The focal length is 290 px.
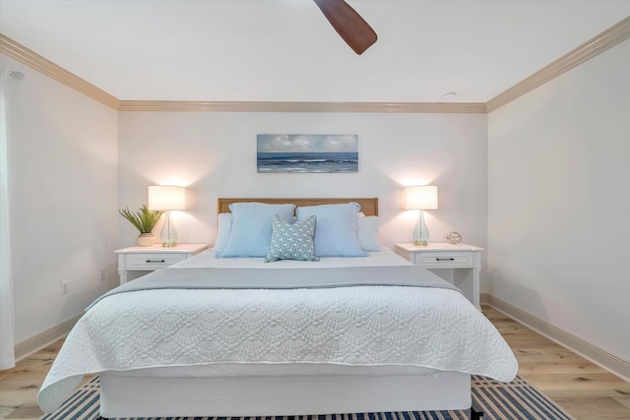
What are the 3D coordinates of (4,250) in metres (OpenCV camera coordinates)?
(-2.10, 0.27, 1.96)

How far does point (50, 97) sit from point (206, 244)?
6.18 ft

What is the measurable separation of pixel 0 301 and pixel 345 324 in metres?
2.34

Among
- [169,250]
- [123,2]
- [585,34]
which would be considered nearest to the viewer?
[123,2]

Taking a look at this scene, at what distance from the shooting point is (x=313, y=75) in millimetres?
2641

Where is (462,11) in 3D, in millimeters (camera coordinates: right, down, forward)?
(924, -1249, 1822)

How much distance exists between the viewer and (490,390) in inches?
71.4

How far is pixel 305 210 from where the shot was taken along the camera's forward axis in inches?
110

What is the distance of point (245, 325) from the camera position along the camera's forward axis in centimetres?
138

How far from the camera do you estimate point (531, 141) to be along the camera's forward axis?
2748 mm

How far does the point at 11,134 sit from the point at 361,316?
2805 mm

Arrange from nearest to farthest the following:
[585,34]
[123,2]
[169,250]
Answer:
1. [123,2]
2. [585,34]
3. [169,250]

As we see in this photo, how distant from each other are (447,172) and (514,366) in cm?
246

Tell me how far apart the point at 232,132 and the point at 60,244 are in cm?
194

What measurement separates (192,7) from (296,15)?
64 centimetres

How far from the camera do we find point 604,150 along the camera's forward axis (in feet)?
6.84

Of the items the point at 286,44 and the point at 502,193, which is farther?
the point at 502,193

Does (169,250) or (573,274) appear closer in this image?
(573,274)

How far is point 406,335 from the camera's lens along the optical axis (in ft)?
4.53

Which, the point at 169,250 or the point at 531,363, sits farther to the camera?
the point at 169,250

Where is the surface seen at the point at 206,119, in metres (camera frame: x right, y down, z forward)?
(-1.25, -1.04, 3.33)

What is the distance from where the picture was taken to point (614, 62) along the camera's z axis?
2010 millimetres

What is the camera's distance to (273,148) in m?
3.35
